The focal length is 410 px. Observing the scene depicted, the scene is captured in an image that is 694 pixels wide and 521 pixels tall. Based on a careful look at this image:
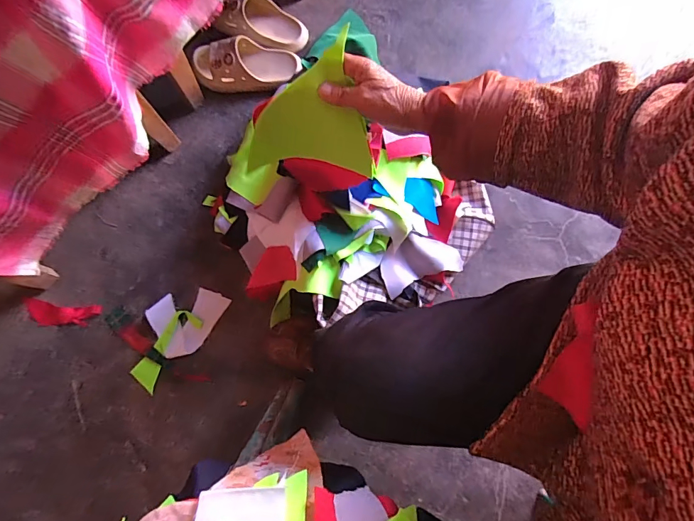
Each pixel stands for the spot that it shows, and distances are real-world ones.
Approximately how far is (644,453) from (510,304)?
5.99 inches

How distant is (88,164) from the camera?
60.9 centimetres

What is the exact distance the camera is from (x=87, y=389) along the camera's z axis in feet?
2.414

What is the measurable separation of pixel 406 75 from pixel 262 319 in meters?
0.564

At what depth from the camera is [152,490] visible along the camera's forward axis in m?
0.693

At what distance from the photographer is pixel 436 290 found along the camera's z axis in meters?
0.720

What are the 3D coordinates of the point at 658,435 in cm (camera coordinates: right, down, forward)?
(15.9, 8.9, 20.9)

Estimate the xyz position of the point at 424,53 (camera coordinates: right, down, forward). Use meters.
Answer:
(0.167, -0.446, 0.877)

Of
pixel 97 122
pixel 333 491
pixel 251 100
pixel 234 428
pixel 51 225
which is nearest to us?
pixel 333 491

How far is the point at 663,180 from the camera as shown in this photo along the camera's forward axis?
212 mm

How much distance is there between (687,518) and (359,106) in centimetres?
39.6

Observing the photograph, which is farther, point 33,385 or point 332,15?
point 332,15

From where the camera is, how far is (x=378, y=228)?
67.2cm

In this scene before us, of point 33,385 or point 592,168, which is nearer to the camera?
point 592,168

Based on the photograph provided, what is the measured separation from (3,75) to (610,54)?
107.4 centimetres

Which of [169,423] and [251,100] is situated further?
[251,100]

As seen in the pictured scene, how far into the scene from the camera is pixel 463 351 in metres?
0.331

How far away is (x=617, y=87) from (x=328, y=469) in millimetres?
389

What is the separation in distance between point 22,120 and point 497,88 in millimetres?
560

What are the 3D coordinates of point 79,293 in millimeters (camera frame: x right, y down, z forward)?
(-501, 61, 767)

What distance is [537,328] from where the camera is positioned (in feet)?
1.132

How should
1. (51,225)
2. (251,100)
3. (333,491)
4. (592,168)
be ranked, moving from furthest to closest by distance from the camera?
(251,100) → (51,225) → (592,168) → (333,491)

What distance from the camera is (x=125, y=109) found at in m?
0.527
